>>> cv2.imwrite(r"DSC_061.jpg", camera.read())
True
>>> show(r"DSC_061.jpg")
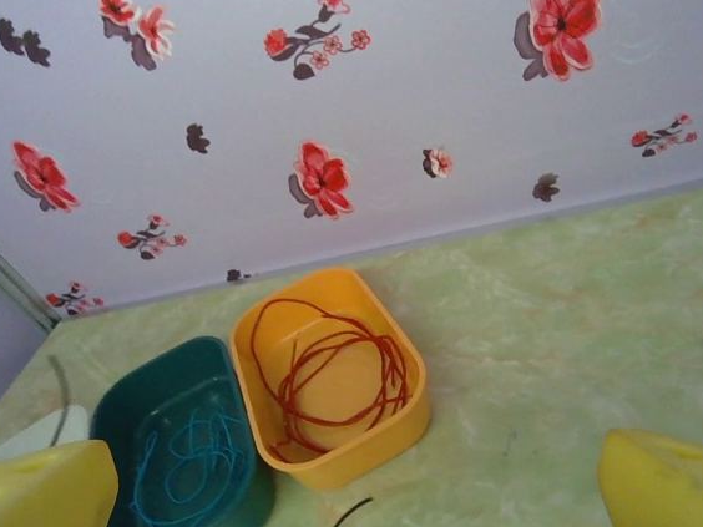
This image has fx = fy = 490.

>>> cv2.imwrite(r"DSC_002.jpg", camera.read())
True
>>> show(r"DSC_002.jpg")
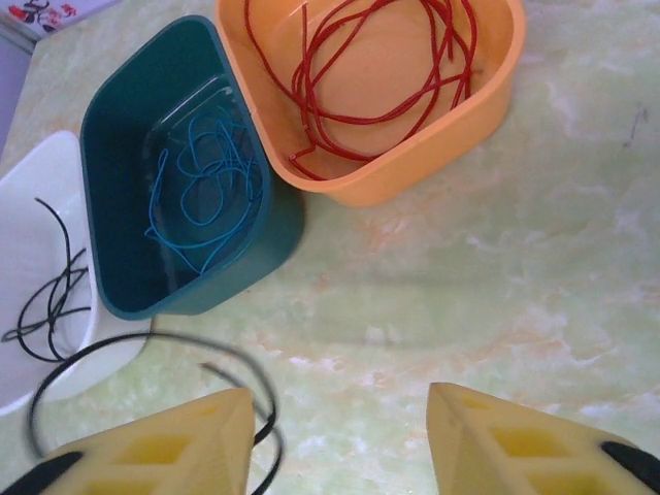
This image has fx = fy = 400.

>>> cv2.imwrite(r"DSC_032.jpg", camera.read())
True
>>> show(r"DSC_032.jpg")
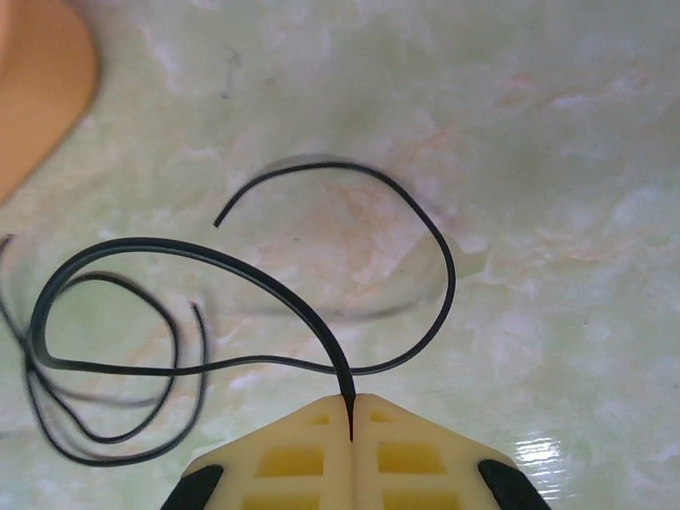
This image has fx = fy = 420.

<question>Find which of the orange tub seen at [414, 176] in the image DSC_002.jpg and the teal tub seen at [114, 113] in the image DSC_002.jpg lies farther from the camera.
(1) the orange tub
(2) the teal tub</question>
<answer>(2) the teal tub</answer>
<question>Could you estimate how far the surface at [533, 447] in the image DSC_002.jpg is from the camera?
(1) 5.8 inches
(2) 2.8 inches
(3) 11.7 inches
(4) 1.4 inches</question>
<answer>(2) 2.8 inches</answer>
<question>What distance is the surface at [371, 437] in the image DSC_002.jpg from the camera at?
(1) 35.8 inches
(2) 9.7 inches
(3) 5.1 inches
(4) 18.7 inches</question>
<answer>(2) 9.7 inches</answer>
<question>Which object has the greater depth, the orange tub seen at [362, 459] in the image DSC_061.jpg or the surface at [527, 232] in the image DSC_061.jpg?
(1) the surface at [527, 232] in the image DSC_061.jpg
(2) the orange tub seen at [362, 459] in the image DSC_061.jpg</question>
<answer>(1) the surface at [527, 232] in the image DSC_061.jpg</answer>
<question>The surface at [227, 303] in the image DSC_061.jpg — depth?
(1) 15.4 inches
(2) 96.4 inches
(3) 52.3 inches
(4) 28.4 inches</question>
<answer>(4) 28.4 inches</answer>
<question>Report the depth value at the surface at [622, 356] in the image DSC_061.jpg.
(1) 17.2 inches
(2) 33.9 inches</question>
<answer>(1) 17.2 inches</answer>
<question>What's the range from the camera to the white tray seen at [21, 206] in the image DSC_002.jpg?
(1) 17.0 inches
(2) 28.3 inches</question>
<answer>(1) 17.0 inches</answer>
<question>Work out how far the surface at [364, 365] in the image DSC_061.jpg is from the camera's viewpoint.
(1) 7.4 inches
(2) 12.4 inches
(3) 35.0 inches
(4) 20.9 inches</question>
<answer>(4) 20.9 inches</answer>
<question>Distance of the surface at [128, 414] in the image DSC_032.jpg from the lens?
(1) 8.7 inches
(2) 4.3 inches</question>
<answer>(1) 8.7 inches</answer>
